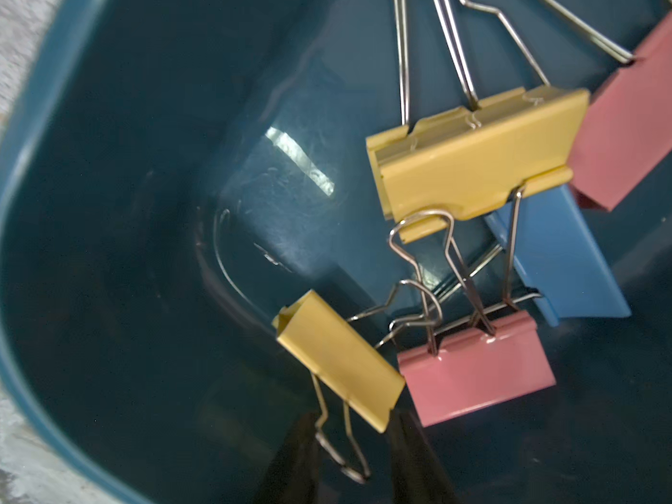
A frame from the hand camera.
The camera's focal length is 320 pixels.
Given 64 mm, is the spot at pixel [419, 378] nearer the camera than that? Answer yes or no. No
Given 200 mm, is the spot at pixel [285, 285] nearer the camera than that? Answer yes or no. Yes
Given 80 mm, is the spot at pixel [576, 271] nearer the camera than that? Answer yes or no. No
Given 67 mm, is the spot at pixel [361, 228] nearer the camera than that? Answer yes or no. No
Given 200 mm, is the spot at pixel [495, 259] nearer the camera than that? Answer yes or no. Yes
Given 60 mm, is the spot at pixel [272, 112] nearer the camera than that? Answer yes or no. No
